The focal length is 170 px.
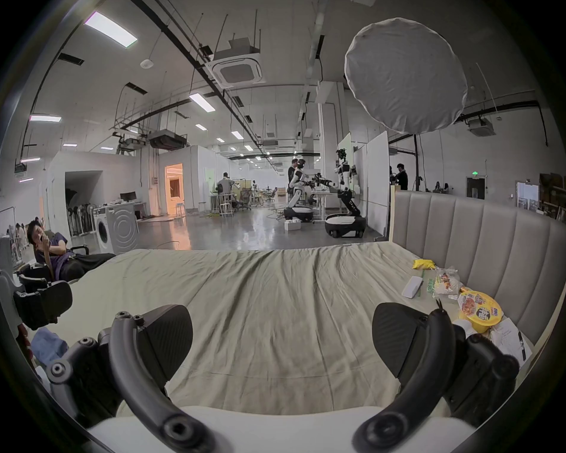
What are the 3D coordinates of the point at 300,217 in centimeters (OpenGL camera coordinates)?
(41.6, 21.0, -401.5)

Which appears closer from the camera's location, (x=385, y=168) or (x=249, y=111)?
(x=385, y=168)

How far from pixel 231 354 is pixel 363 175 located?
3825 mm

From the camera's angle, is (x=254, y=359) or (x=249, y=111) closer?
(x=254, y=359)

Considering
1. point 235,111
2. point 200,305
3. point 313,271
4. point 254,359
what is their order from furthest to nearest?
point 235,111 → point 313,271 → point 200,305 → point 254,359

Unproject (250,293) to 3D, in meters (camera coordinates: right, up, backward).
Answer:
(-0.116, -0.242, -0.570)

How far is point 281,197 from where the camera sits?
22.582 ft

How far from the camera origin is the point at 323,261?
81.6 cm

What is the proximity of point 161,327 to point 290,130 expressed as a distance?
27.243ft

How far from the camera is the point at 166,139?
5.061m

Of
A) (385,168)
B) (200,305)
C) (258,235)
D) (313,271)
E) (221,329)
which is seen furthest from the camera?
(258,235)

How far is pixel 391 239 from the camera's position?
101.3 centimetres

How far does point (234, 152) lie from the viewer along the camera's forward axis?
7.110m

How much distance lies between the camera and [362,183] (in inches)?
137.04

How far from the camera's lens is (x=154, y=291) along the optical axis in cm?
52.3

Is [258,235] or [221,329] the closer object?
[221,329]

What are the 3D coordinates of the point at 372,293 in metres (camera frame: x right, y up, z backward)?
(0.318, -0.240, -0.518)

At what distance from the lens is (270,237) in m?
3.142

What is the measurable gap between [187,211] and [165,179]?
1.877m

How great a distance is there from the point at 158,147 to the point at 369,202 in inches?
307.00

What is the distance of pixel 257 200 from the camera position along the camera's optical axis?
6855 millimetres

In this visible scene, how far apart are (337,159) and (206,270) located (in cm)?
587.9

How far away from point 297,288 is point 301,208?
11.902 feet
